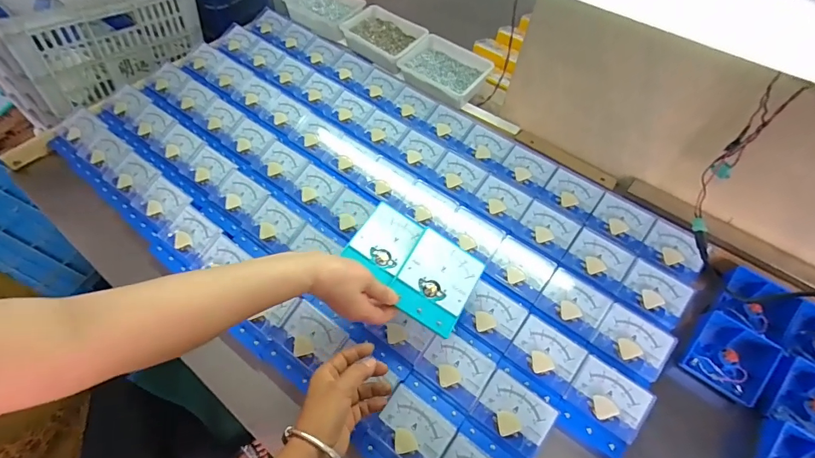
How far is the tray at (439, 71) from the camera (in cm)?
83.8
